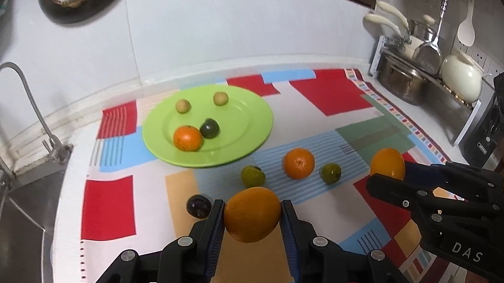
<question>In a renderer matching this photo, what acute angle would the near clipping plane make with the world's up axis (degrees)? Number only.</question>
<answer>43</answer>
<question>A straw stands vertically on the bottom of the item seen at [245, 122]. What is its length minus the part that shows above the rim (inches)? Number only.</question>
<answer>0.6</answer>
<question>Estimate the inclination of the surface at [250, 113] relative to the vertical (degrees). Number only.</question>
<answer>71</answer>
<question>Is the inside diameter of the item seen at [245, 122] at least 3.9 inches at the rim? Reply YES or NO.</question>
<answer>YES.</answer>
